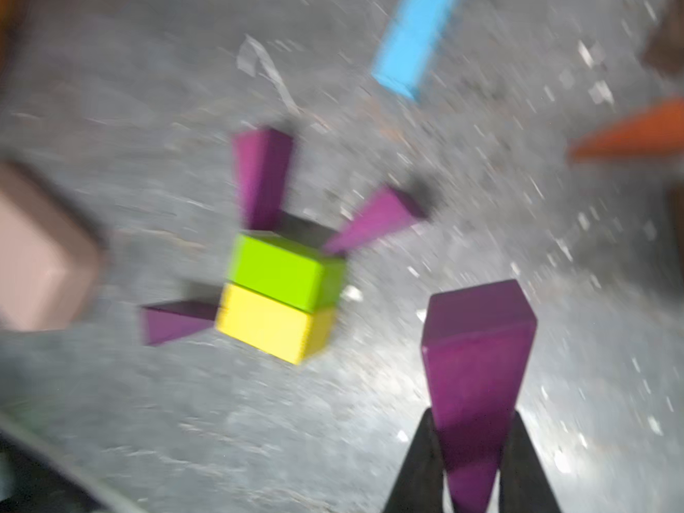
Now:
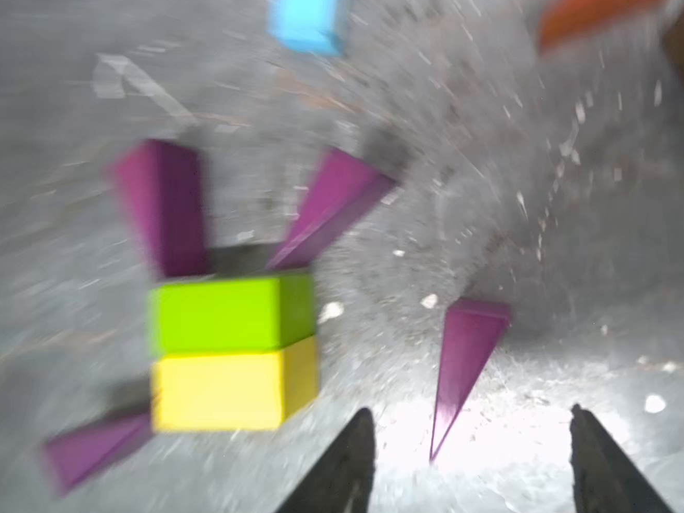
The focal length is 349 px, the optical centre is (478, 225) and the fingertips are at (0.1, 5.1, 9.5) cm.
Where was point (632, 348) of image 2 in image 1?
[559, 412]
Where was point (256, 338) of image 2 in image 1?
[297, 299]
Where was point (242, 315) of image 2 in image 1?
[292, 279]
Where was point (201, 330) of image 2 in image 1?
[263, 278]
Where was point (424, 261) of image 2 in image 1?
[429, 285]
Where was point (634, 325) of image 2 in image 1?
[567, 398]
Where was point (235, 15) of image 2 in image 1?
[350, 42]
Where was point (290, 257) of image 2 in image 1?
[337, 249]
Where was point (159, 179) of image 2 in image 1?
[264, 158]
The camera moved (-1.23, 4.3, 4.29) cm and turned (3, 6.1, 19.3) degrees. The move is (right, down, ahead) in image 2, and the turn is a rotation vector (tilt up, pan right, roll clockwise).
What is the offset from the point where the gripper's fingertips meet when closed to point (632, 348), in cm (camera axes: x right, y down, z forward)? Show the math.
In image 1: (559, 412)
Lens distortion: small, but non-square pixels can throw off triangulation
Depth by eye: about 16.3 cm
Right of the camera: about 7.2 cm
Down from the camera: about 5.4 cm
Offset = (right, down, depth) - fingertips = (7.2, 5.4, 16.3) - (0.1, 5.1, 9.5) = (7.1, 0.3, 6.8) cm
Would closing now pinch that exact spot? no
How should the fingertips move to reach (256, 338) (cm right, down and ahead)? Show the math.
In image 1: (297, 299)
Lens distortion: small
With the camera's turn undone = (297, 299) rotated by (-3, -6.1, -19.3) degrees = (285, 390)
Shift in y = 390 - 338 = 52 px
Pixels from centre = 390 - 225 = 165 px
Depth = (focal length * move down - pixels from centre * move ahead) / shift = (349 * 4.3 - 165 * 4.29) / 52 = (1500.7 - 707.85) / 52 = 792.85 / 52 = 15.2 cm
Right of the camera: about -9.6 cm
Down from the camera: about 4.6 cm
Offset = (right, down, depth) - fingertips = (-9.6, 4.6, 15.2) - (0.1, 5.1, 9.5) = (-9.7, -0.5, 5.7) cm
Would closing now pinch that exact spot? no
